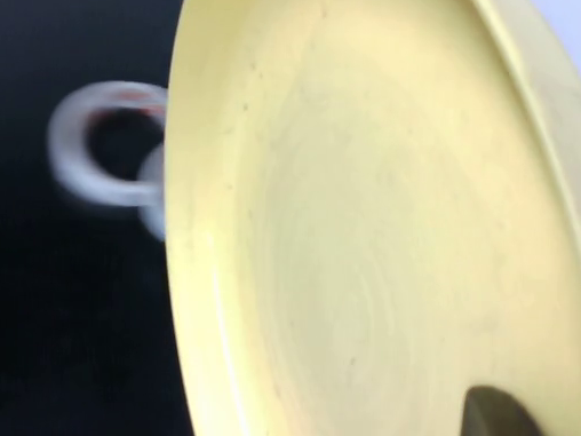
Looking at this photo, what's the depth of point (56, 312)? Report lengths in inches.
16.0in
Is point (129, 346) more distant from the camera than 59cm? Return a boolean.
false
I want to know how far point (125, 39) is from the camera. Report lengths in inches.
20.3in
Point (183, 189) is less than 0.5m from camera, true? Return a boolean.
true
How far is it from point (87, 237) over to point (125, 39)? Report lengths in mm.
164mm
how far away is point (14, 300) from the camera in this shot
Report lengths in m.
0.403m
